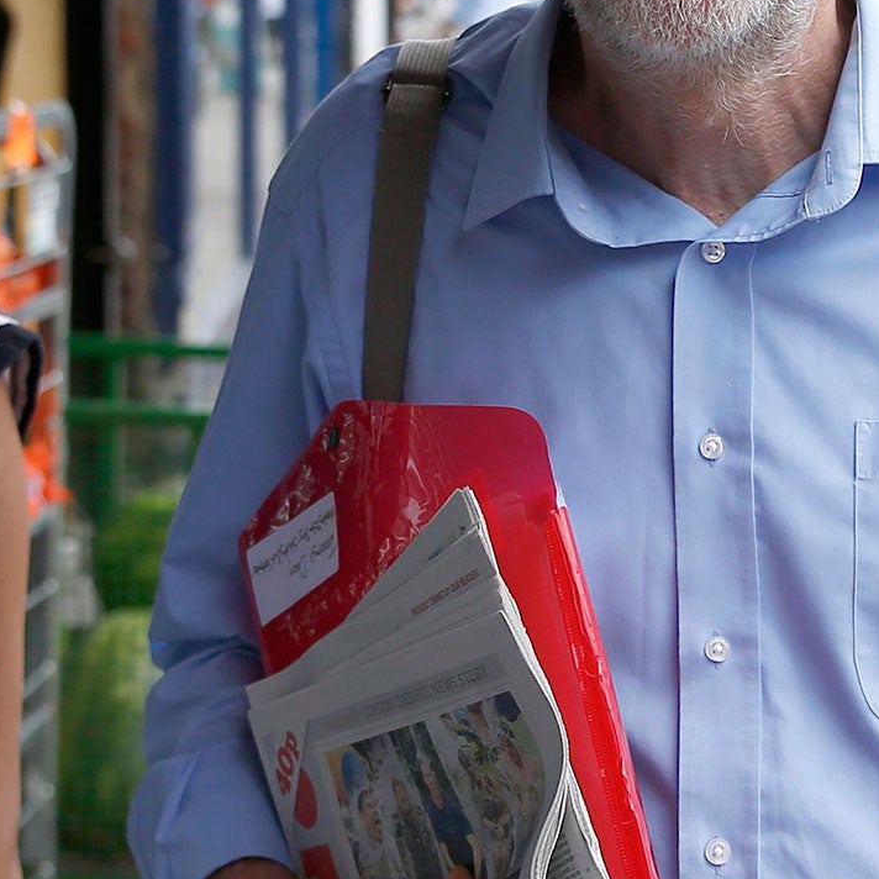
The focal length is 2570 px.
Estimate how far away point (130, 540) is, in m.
5.258
